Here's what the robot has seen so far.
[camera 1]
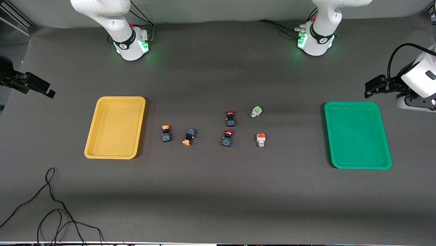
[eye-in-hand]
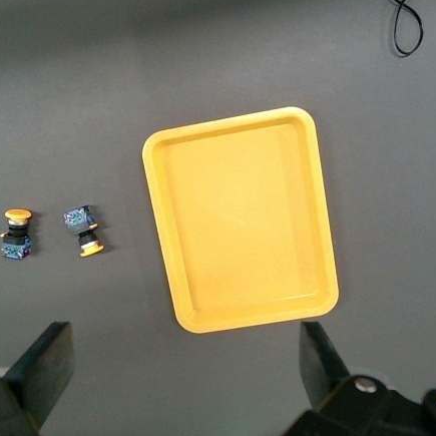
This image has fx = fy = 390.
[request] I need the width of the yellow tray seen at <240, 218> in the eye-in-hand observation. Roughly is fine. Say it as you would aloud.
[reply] eleven inches
